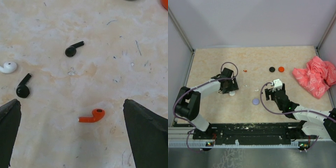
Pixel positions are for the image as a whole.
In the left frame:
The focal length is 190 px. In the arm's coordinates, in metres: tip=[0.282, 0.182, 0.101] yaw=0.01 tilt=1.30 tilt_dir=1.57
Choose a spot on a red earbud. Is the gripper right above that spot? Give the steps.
Red earbud: at (95, 115)
Spot straight below the gripper: (71, 124)
Gap right in the picture ≈ 0.028 m
Gap up in the picture ≈ 0.009 m
Picture right, in the arm's axes = (cos(yaw), sin(yaw)) = (cos(0.01), sin(0.01)) = (1.000, 0.010)
Picture up, in the arm's axes = (-sin(yaw), cos(yaw)) = (-0.010, 1.000)
Move = gap right × picture right + gap up × picture up = 0.028 × (1.000, 0.010) + 0.009 × (-0.010, 1.000) = (0.028, 0.009) m
Goal = tip + move = (0.282, 0.182) + (0.028, 0.009) = (0.310, 0.191) m
Distance to move = √(0.028² + 0.009²) = 0.029 m
Lined up (within 0.02 m)? 0.029 ≥ 0.02, so no
